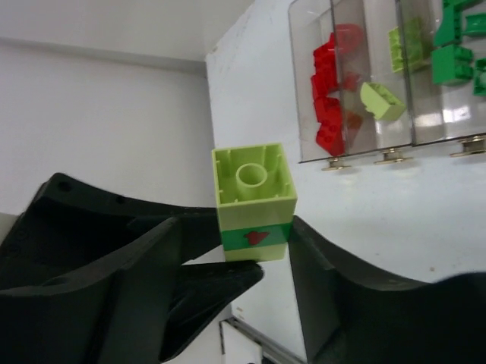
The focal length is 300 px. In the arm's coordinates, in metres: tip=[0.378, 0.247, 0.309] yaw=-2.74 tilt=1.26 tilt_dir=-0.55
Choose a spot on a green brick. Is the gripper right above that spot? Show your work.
Green brick: at (274, 234)
Where the gripper would land: right of the picture
Error right in the picture ≈ 0.018 m, ignoring height (the point only appears left of the landing spot because of the viewpoint)
Error up in the picture ≈ -0.004 m
Picture right, in the arm's axes = (cos(yaw), sin(yaw)) = (cos(-2.74), sin(-2.74)) = (-0.920, -0.391)
Picture up, in the arm's axes = (-sin(yaw), cos(yaw)) = (0.391, -0.920)
Move = error right × picture right + error up × picture up = 0.018 × (-0.920, -0.391) + (-0.004) × (0.391, -0.920) = (-0.018, -0.003) m
Goal = tip + move = (0.378, 0.247) + (-0.018, -0.003) = (0.360, 0.244) m
Distance to move = √((-0.018)² + (-0.003)²) = 0.018 m
Lined up (within 0.02 m)? 0.018 < 0.02, so yes
